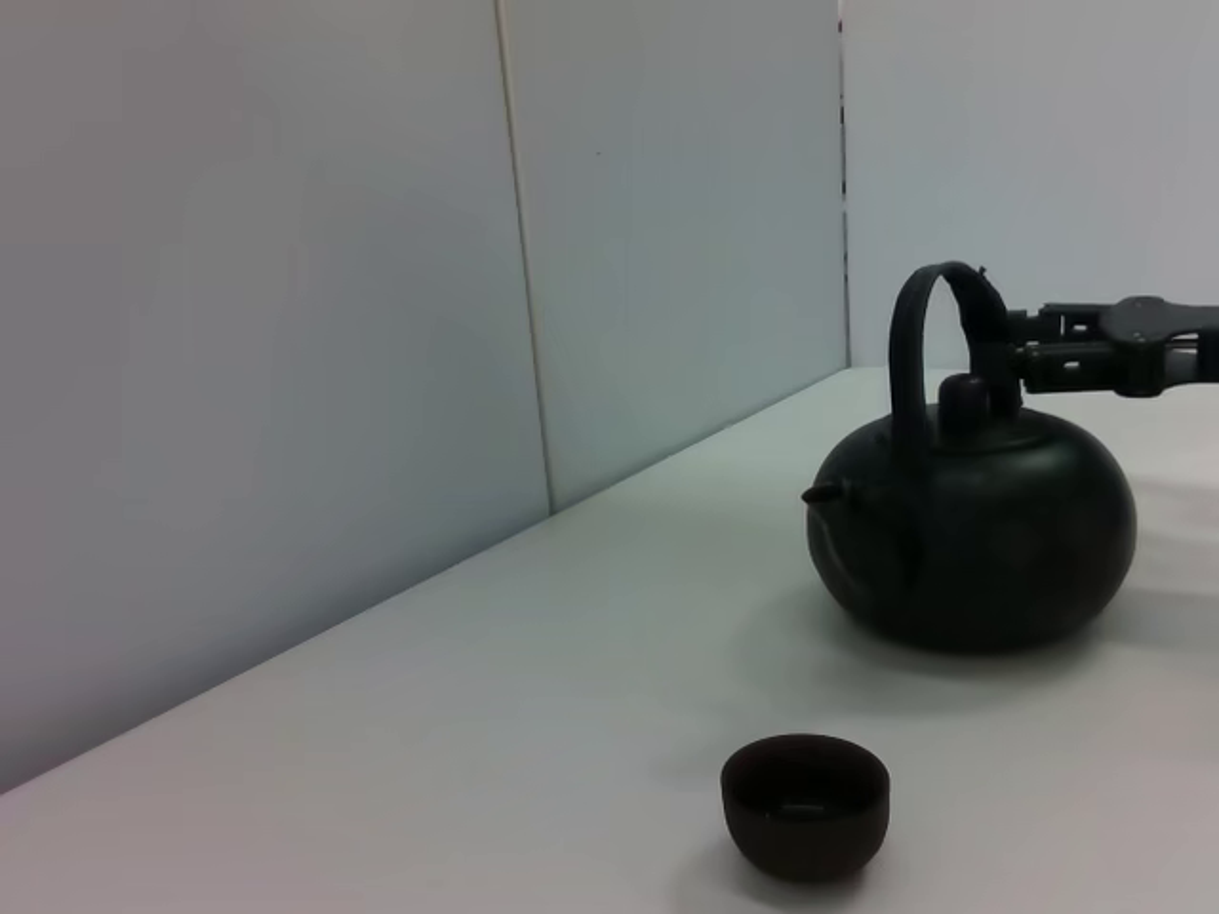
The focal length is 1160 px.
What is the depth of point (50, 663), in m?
0.479
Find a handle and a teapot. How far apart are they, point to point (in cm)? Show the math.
Handle: pixel (919, 324), depth ≈ 46.6 cm
Teapot: pixel (972, 524), depth ≈ 45.4 cm
Gap across the image ≈ 8.1 cm
Depth gap = 46.6 − 45.4 = 1.2 cm
Total distance = √(gap across the image² + depth gap²) = √(8.1² + 1.2²) = 8.2 cm
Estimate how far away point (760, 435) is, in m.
0.836
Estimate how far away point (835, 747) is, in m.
0.372
